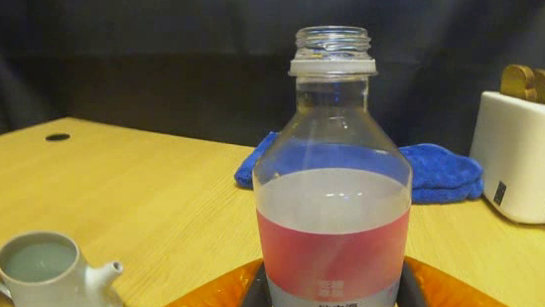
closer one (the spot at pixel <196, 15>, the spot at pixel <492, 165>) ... spot at pixel <492, 165>
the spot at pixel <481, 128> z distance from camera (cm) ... 39.4
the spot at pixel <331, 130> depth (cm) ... 9.1
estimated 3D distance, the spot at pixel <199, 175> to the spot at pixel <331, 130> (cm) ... 37.8
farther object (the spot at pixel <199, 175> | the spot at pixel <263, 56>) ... spot at pixel <263, 56>
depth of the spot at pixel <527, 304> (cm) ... 15.9
